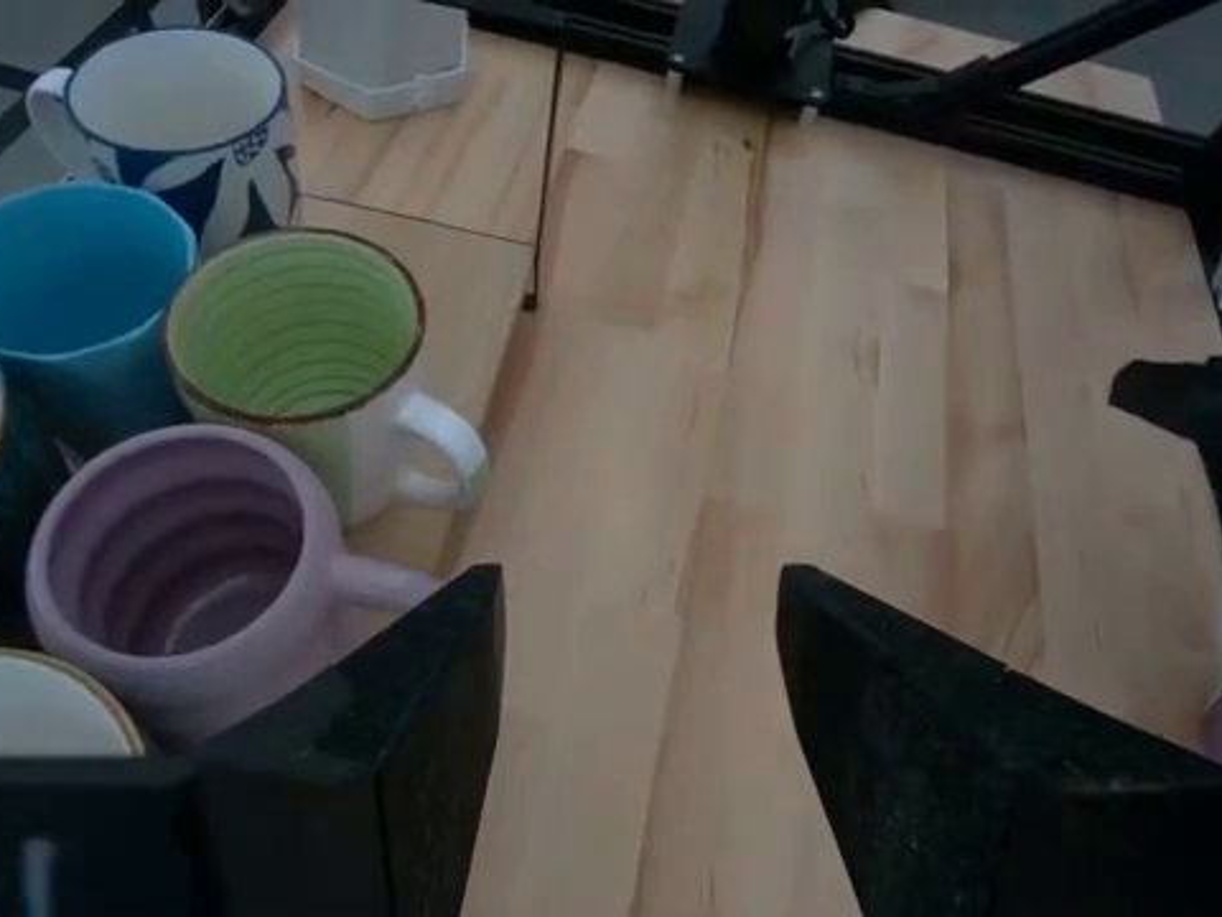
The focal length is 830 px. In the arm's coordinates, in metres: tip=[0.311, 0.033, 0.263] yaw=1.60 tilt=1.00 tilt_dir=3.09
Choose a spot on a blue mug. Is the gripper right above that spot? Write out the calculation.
Blue mug: at (54, 276)
Where the gripper would land: below the image
Offset right in the image ≈ -0.202 m
Offset up in the image ≈ 0.202 m
Image right, in the arm's axes = (cos(yaw), sin(yaw)) = (cos(1.60), sin(1.60)) = (-0.029, 1.000)
Image up, in the arm's axes = (-sin(yaw), cos(yaw)) = (-1.000, -0.029)
Move = offset right × image right + offset up × image up = -0.202 × (-0.029, 1.000) + 0.202 × (-1.000, -0.029) = (-0.196, -0.208) m
New position = tip + move = (0.311, 0.033) + (-0.196, -0.208) = (0.115, -0.175) m
Length of the move = √((-0.196)² + (-0.208)²) = 0.286 m
Lined up (within 0.02 m)? 0.286 ≥ 0.02, so no
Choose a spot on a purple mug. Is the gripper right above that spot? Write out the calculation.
Purple mug: at (197, 574)
Where the gripper would land: below the image
Offset right in the image ≈ -0.126 m
Offset up in the image ≈ 0.094 m
Image right, in the arm's axes = (cos(yaw), sin(yaw)) = (cos(1.60), sin(1.60)) = (-0.029, 1.000)
Image up, in the arm's axes = (-sin(yaw), cos(yaw)) = (-1.000, -0.029)
Move = offset right × image right + offset up × image up = -0.126 × (-0.029, 1.000) + 0.094 × (-1.000, -0.029) = (-0.090, -0.129) m
New position = tip + move = (0.311, 0.033) + (-0.090, -0.129) = (0.221, -0.096) m
Length of the move = √((-0.090)² + (-0.129)²) = 0.157 m
Lined up (within 0.02 m)? 0.157 ≥ 0.02, so no
